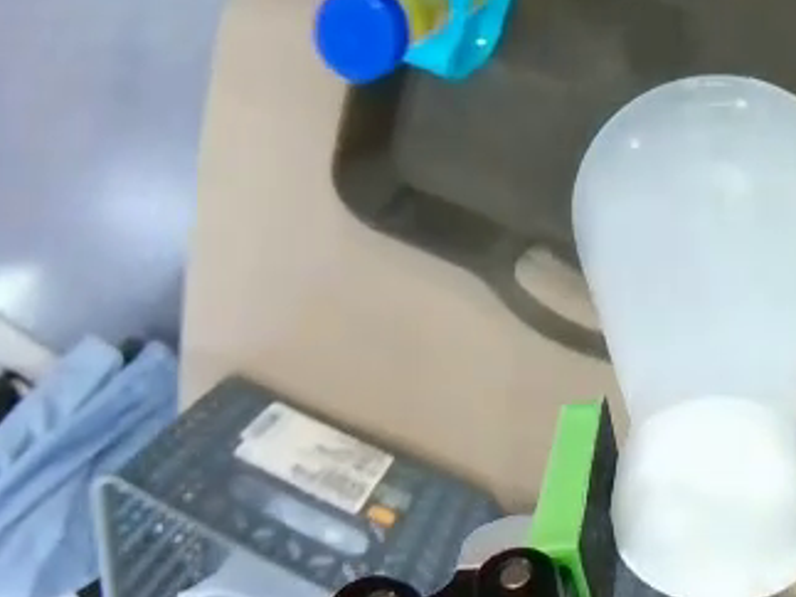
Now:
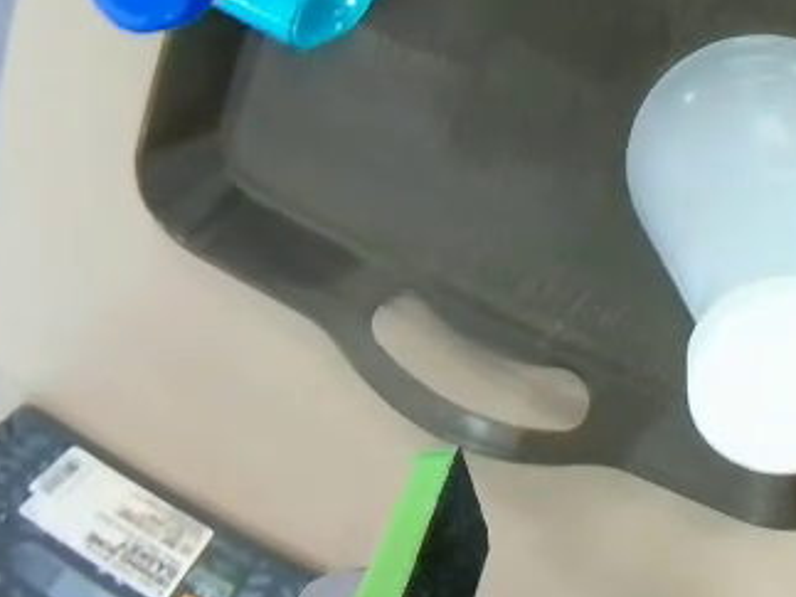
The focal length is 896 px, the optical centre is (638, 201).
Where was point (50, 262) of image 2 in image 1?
[253, 257]
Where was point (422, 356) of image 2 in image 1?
[552, 295]
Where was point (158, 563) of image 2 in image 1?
[351, 483]
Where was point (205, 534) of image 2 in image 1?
[387, 460]
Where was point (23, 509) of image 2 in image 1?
[237, 451]
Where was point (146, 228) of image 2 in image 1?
[336, 219]
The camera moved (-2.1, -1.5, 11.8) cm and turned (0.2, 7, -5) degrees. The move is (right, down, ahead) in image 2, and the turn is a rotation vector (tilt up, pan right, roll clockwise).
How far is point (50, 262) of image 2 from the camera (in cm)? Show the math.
Match in image 1: (253, 257)
Lens distortion: too large to triangulate
Estimated depth ≈ 34.0 cm
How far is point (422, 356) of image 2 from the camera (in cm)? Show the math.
Match in image 1: (552, 295)
Lens distortion: small
Corrected for the turn = (552, 295) rotated by (-0.2, -7, 5) degrees = (431, 287)
Parallax in y = 287 − 356 = -69 px
Pixels from centre = 287 − 201 = 86 px
Depth = (focal length × move down − pixels from centre × move ahead) ÷ parallax = (896 × (-1.5) − 86 × 11.8) ÷ (-69) = (-1344 − 1014.8) ÷ (-69) = -2358.8 ÷ (-69) = 34.2 cm
